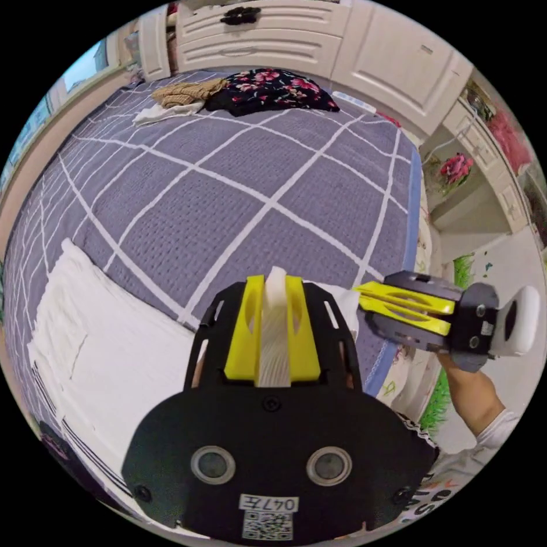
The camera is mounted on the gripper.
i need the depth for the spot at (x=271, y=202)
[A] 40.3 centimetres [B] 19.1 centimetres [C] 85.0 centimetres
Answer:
B
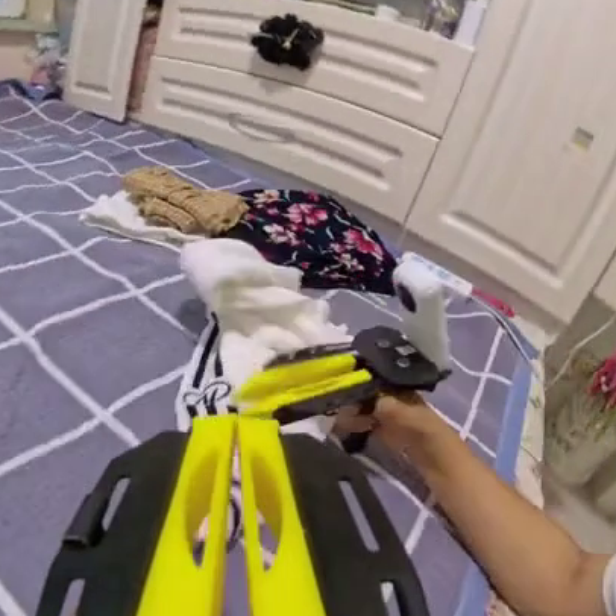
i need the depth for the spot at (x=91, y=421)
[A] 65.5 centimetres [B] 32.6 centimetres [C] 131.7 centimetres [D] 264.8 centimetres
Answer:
B
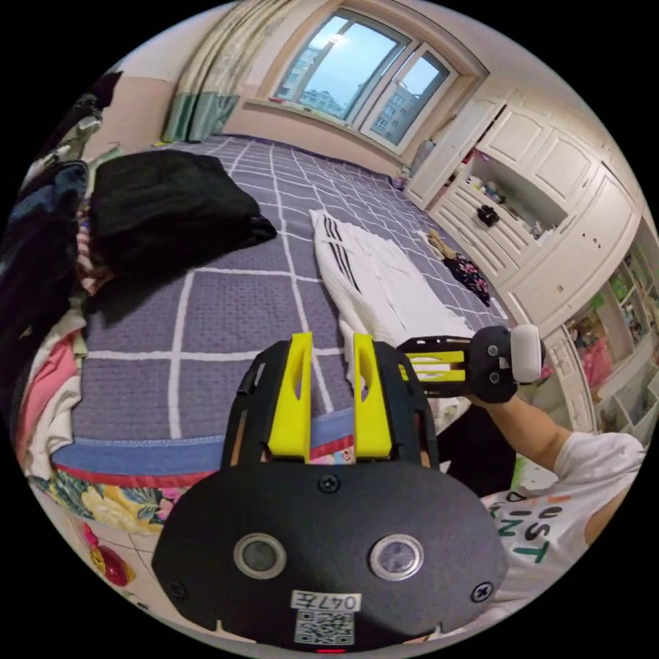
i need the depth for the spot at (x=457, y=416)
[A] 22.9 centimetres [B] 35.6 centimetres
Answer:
B
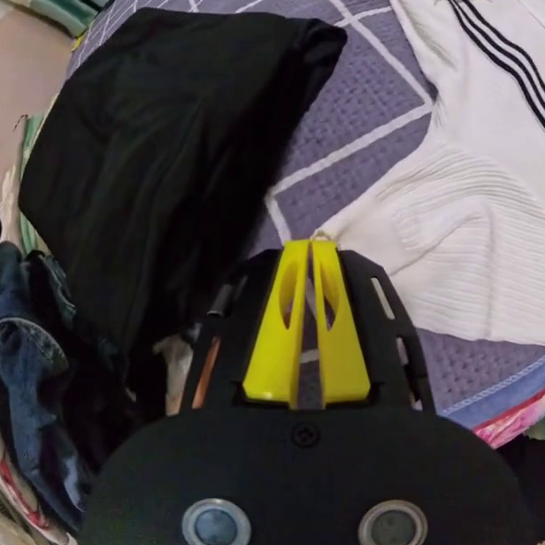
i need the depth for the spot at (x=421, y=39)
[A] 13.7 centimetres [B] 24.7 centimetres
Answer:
A
